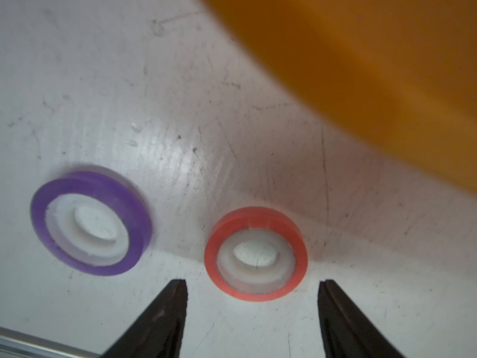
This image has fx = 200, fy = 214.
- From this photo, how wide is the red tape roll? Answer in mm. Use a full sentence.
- The real-world width of the red tape roll is close to 53 mm.
